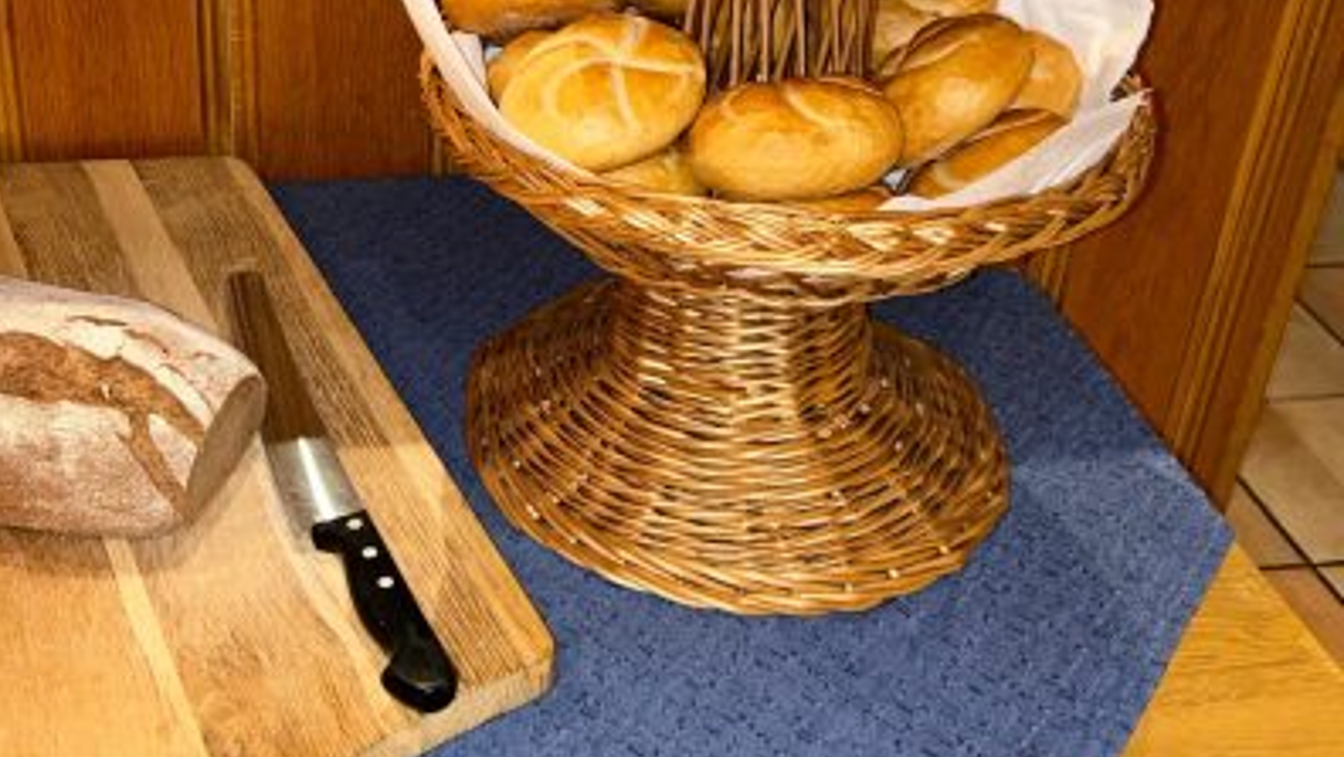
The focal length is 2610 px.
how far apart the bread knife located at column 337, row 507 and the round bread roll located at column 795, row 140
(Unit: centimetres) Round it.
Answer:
31 cm.
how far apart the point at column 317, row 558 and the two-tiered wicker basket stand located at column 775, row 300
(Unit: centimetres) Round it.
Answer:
27 cm.
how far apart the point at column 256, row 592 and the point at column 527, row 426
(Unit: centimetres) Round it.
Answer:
19 cm.
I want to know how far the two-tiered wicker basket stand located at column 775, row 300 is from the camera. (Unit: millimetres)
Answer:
1225 mm.
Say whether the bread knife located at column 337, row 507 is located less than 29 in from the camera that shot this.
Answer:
No.
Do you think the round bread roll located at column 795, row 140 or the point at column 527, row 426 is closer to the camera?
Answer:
The round bread roll located at column 795, row 140.
